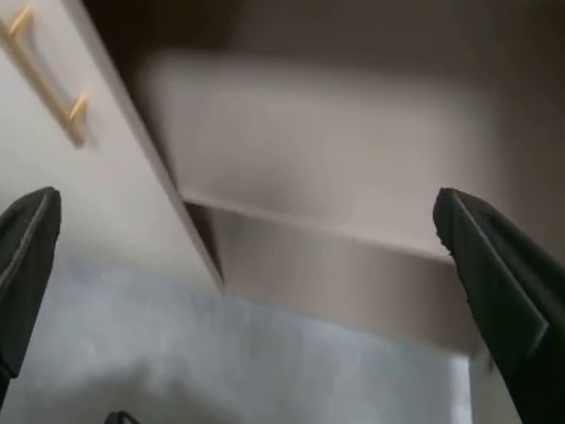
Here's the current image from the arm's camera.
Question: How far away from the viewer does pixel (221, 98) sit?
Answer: It's about 63.1 cm away.

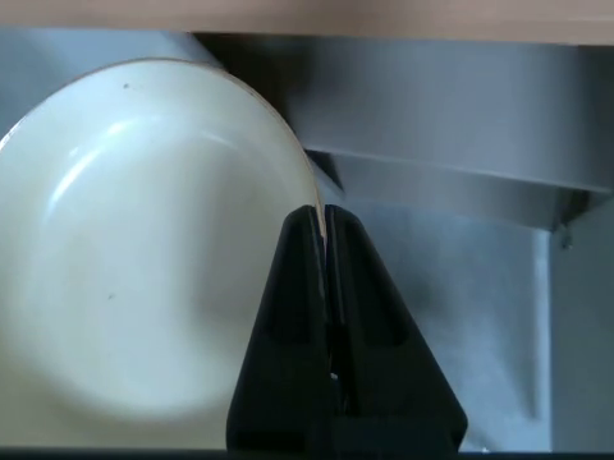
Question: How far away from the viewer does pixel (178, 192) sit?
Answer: It's about 16.4 cm away.

